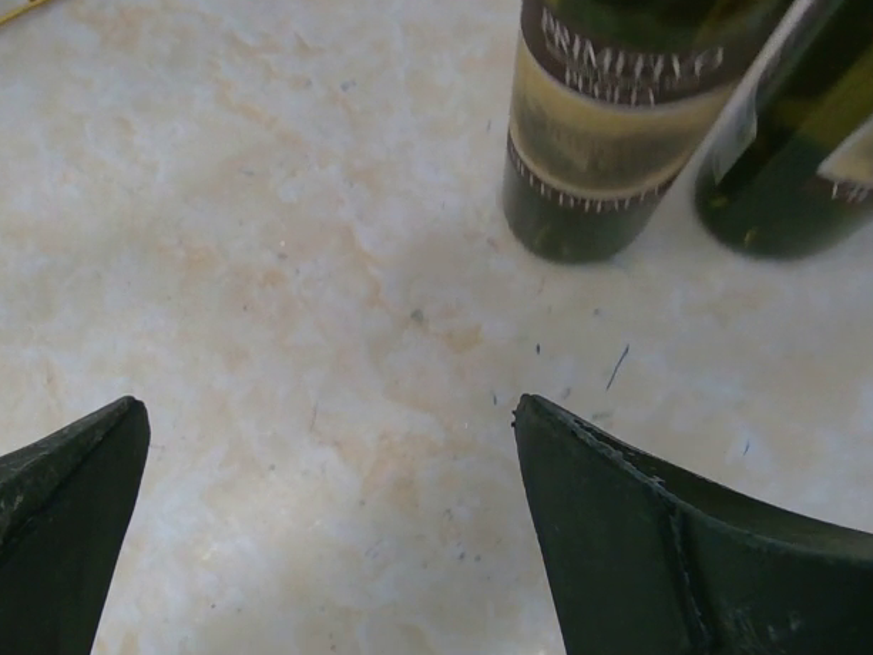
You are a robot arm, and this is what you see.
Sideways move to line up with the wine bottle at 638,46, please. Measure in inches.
right 3.2 in
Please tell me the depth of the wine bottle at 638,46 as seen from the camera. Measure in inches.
6.4 in
